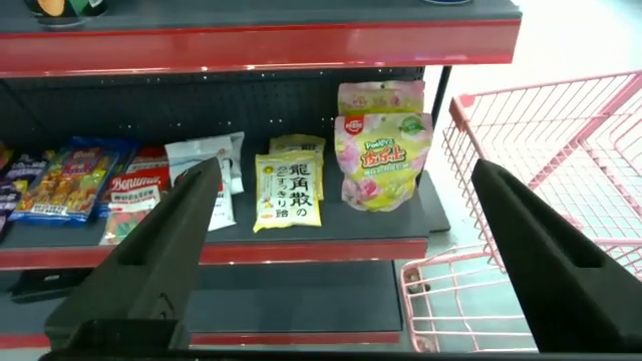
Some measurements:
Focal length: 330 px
The yellow bag located at column 287, row 191 measures 11.9 centimeters across.
Measured from the camera, the closer of the yellow bag located at column 287, row 191 and the pink bag located at column 384, row 145 is the pink bag.
The yellow bag located at column 287, row 191 and the pink bag located at column 384, row 145 are 21.8 centimeters apart.
